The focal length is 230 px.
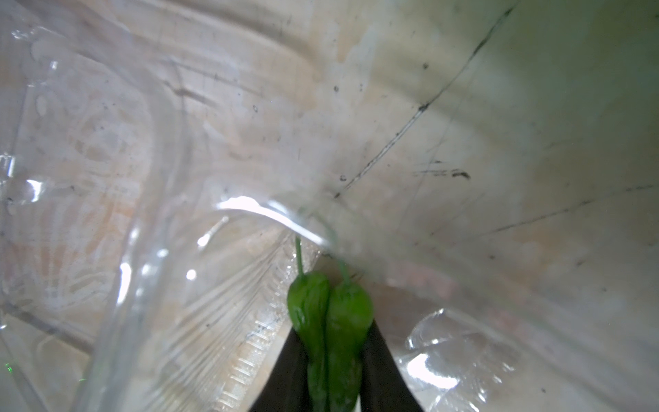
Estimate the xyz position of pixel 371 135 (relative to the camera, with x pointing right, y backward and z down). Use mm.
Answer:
(16, -86, -23)

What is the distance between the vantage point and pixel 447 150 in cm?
8.3

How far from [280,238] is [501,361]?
103mm

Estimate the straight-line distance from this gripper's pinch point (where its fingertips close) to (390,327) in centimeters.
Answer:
2.5

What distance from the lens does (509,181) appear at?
8.2 centimetres

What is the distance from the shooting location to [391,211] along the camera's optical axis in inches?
3.53

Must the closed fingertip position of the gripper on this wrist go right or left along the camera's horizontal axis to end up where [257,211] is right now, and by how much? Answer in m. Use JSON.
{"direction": "left", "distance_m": 0.031}

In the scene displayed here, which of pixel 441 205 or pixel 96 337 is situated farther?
pixel 96 337

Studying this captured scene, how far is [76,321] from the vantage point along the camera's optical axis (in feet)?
0.414

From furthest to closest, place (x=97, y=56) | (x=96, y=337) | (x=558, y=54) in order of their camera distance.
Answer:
(x=96, y=337)
(x=97, y=56)
(x=558, y=54)

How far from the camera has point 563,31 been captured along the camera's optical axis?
2.82 inches

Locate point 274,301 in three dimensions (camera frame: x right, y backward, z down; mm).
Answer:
(-25, -105, 42)

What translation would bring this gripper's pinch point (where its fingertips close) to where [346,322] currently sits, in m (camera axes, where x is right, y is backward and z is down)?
(0.005, 0.018, -0.014)

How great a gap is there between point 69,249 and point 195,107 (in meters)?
0.100

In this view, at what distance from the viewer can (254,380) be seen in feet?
0.379

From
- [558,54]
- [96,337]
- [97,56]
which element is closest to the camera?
[558,54]

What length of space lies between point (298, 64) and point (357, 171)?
0.140 ft

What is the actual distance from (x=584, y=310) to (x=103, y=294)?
0.215 m

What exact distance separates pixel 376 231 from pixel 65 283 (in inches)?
6.48

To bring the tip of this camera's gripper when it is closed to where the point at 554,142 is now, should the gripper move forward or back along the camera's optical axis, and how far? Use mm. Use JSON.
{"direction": "back", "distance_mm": 18}

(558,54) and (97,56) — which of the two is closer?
(558,54)

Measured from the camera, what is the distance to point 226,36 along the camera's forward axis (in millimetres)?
87

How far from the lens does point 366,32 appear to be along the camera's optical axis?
8.0cm

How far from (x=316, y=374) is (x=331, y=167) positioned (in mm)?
67

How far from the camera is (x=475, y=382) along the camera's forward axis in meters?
0.098

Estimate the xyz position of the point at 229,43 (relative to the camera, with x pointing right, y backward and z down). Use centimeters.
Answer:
(-3.8, -8.7, -5.6)
